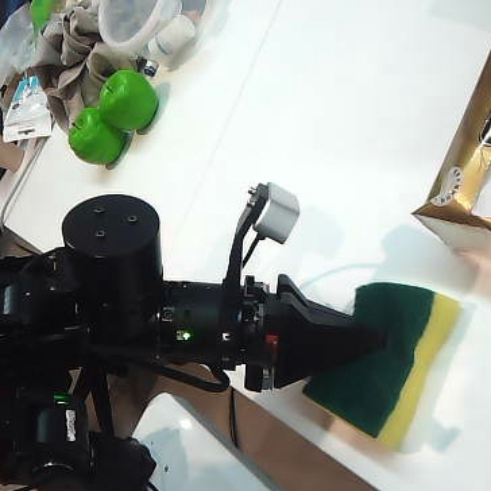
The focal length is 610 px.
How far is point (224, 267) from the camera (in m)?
0.620
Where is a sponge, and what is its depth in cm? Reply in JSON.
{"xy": [374, 391], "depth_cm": 40.0}
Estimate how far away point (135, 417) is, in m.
2.129
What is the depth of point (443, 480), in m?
0.371
